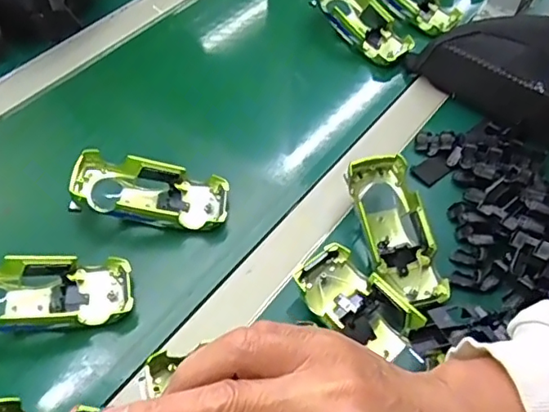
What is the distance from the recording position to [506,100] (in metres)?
0.56

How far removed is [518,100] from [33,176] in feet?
1.57

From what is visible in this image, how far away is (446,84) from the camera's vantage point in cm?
59.7

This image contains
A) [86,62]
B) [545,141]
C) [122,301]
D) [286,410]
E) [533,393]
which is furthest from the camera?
[86,62]

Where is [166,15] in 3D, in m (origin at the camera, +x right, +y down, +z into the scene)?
(-0.131, -0.231, 0.673)

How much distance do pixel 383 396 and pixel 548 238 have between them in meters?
0.29

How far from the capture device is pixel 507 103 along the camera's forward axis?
55.7cm

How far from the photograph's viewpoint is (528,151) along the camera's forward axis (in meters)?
0.55

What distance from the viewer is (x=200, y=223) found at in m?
0.50

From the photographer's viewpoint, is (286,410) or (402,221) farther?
(402,221)

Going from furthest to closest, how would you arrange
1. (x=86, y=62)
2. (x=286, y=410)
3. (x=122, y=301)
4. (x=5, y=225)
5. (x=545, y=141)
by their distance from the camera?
(x=86, y=62)
(x=545, y=141)
(x=5, y=225)
(x=122, y=301)
(x=286, y=410)

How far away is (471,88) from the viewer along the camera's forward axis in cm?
57.8

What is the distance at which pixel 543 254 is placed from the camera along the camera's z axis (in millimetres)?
447

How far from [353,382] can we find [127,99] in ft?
1.57

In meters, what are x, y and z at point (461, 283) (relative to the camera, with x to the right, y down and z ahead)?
(0.155, 0.064, 0.459)

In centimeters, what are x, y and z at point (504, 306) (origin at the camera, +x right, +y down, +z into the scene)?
(18.1, 7.9, 43.8)

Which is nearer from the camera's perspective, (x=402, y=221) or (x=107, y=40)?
(x=402, y=221)

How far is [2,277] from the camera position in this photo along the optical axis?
0.43 m

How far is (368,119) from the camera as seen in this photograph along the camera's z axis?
0.57m

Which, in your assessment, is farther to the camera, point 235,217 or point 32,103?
point 32,103

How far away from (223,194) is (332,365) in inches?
11.65

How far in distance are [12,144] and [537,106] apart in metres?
0.52

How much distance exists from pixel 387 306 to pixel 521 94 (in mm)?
268
